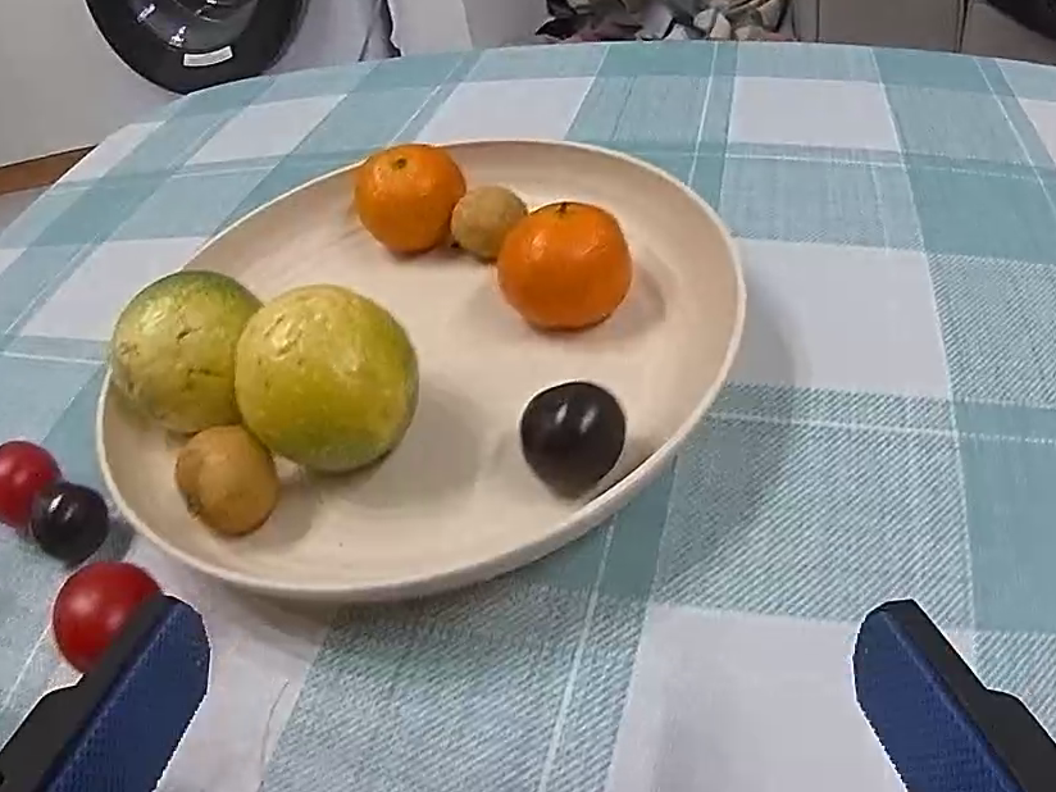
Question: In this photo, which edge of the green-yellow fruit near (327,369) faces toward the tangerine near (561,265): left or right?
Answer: right

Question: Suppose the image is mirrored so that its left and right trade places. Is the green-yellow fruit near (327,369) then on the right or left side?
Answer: right

